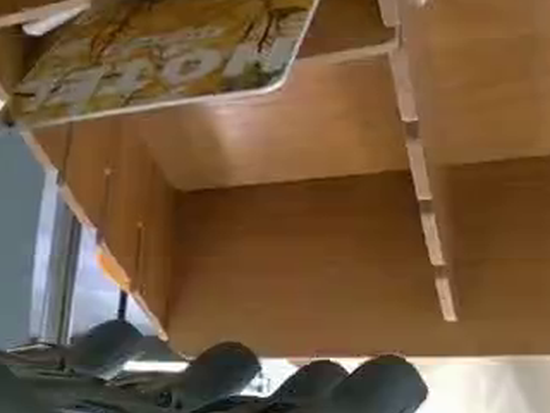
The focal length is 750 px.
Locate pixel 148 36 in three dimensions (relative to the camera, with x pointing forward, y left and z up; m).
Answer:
(0.136, 0.023, 0.031)

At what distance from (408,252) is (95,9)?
132 mm

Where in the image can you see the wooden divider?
(408,112)

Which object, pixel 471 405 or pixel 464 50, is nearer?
pixel 464 50

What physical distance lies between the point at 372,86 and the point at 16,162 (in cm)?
115.5

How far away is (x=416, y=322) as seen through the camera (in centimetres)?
23.6

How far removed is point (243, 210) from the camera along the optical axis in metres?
0.27

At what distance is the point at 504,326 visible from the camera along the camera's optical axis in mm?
228

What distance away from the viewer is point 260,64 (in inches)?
4.47

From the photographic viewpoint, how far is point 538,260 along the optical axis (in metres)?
0.23

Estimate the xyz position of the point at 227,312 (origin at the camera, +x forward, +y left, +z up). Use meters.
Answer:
(0.257, 0.017, -0.036)

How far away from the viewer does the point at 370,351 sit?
238 millimetres

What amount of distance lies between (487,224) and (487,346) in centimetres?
3.8

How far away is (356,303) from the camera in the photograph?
244 millimetres

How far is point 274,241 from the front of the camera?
26.0 cm

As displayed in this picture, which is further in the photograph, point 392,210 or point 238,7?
point 392,210

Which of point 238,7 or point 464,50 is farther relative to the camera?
point 464,50

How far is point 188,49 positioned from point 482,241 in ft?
0.47
